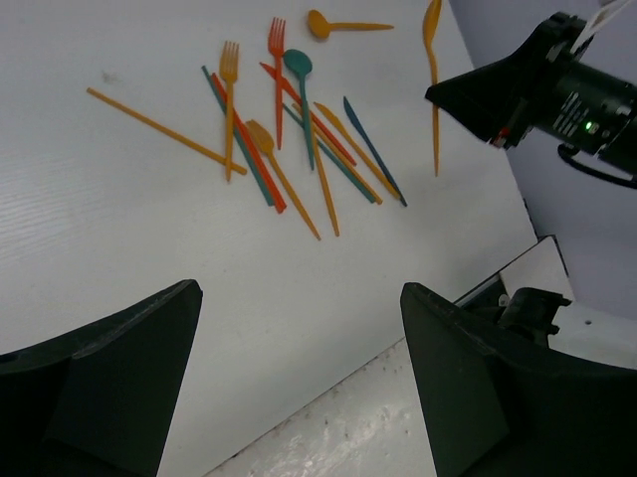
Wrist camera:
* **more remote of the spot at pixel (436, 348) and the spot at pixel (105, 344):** the spot at pixel (436, 348)
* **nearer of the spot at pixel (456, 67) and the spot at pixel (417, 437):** the spot at pixel (417, 437)
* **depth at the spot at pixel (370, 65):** 60 cm
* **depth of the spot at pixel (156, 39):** 45 cm
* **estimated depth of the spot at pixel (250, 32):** 51 cm
